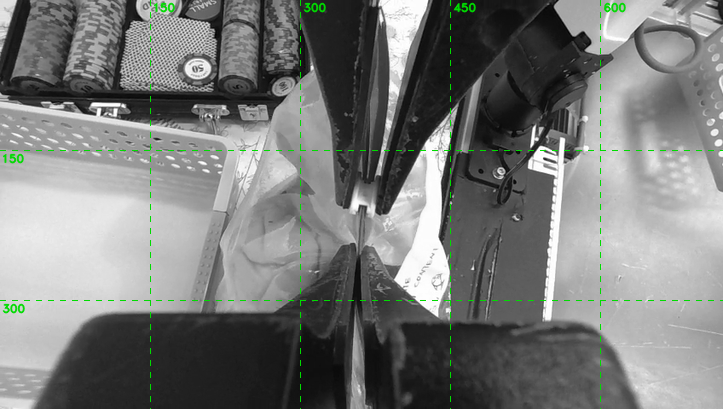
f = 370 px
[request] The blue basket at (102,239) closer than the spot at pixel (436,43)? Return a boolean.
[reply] False
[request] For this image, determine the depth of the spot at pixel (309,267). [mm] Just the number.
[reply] 150
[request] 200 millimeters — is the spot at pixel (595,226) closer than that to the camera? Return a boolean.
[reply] False
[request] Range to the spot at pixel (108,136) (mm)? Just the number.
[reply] 317
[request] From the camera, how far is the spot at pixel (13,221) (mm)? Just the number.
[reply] 340
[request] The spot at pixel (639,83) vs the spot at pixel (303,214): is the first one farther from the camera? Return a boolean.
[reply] True
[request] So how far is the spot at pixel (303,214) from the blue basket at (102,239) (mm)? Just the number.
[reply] 291
